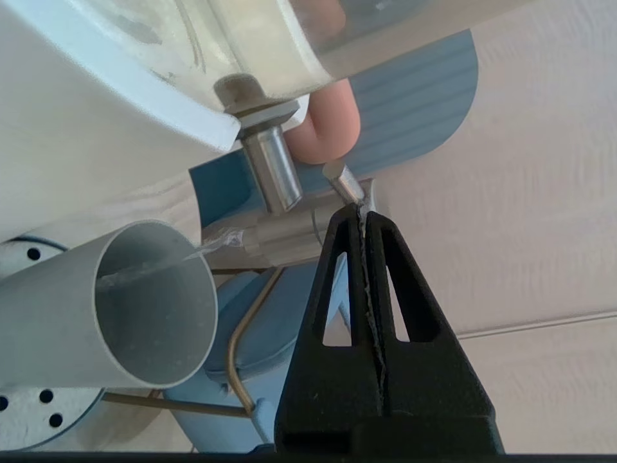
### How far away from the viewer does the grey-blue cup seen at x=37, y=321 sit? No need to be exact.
18 cm

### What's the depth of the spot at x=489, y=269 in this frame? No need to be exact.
103 cm

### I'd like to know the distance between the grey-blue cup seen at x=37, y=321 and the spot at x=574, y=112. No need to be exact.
101 cm

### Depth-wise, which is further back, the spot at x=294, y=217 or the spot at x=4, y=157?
The spot at x=294, y=217

